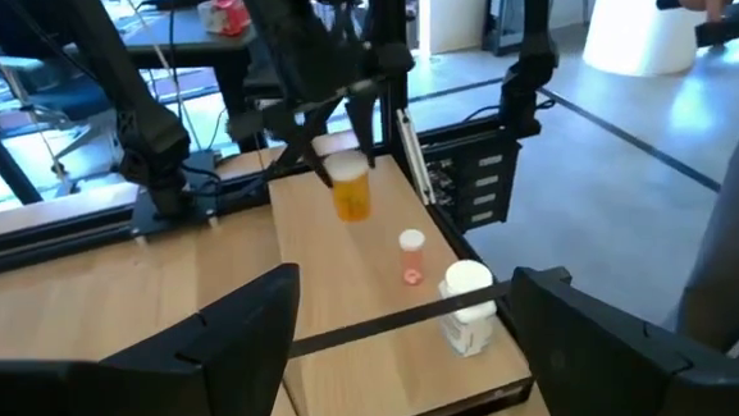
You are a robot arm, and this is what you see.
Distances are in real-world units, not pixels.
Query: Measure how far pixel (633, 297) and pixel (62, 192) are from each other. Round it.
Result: 2.7m
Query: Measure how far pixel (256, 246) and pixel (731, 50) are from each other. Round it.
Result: 4.1m
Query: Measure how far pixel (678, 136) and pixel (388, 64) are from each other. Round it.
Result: 2.5m
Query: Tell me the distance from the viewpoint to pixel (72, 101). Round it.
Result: 2.2m
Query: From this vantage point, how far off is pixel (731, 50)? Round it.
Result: 3.1m
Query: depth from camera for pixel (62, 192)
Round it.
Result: 2.2m
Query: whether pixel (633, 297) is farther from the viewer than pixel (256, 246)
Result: yep
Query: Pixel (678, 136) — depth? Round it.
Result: 2.3m
